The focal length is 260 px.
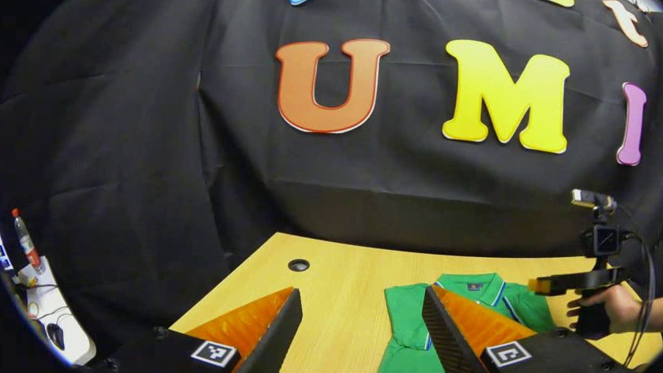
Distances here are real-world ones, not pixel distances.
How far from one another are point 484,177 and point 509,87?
0.859 feet

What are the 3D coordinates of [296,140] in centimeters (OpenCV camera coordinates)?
(-9.0, -13.0, 62.5)

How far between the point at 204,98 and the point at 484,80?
0.73 meters

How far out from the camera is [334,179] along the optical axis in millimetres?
628

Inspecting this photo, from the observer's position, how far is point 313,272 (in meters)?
0.54

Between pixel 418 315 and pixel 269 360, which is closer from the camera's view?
pixel 269 360

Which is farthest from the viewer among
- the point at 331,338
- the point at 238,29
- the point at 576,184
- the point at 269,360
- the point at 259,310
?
the point at 238,29

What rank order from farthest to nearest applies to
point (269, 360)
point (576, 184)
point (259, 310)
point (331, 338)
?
point (576, 184), point (331, 338), point (259, 310), point (269, 360)

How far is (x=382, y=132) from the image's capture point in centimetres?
56.5

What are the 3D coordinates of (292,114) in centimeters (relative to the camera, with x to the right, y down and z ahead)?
(-10.2, -20.5, 61.2)

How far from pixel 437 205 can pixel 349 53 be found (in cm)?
47.9

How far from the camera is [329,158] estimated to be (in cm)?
61.7

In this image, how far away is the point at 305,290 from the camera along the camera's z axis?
1.543 ft

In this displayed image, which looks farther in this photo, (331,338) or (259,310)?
(331,338)

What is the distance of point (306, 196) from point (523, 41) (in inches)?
29.32

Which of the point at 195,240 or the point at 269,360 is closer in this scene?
the point at 269,360

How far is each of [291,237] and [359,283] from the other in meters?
0.28

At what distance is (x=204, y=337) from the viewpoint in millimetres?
80

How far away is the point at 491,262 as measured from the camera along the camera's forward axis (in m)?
0.53

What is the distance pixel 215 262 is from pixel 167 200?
280mm

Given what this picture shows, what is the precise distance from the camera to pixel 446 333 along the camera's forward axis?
0.09 metres

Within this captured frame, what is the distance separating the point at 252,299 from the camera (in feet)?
1.41

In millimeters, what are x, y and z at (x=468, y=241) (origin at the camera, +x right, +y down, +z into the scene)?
(356, 166, 577)
